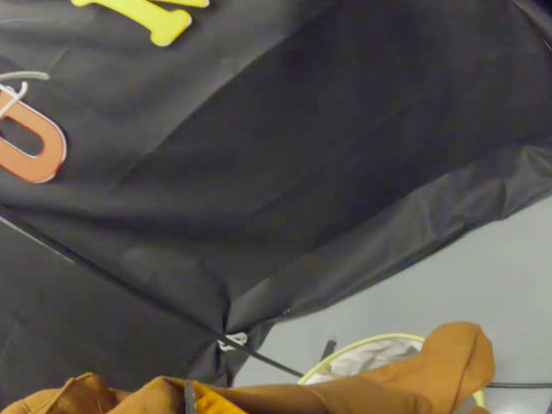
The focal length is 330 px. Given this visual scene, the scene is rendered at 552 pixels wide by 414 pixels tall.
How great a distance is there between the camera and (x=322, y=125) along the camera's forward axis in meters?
0.793

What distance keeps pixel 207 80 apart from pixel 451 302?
99.6cm

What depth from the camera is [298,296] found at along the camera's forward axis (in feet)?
3.797

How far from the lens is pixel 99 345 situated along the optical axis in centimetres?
82.3

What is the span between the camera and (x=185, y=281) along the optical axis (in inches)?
40.37

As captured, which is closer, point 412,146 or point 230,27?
point 230,27

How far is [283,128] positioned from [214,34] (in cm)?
30.2

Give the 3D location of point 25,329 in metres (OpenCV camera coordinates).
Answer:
(-0.756, 0.418, 0.701)

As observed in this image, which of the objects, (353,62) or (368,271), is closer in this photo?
(353,62)

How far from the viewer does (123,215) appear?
2.791ft

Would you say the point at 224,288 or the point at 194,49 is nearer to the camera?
the point at 194,49

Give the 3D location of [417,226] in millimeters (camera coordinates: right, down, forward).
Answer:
(494, 51, 1038)

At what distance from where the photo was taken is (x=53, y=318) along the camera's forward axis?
739 millimetres

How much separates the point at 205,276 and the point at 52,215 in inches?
22.14

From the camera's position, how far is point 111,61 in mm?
605

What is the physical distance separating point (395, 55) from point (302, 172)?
1.471 feet

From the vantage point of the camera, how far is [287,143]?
2.656 ft

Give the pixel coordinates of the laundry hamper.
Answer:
(334,363)
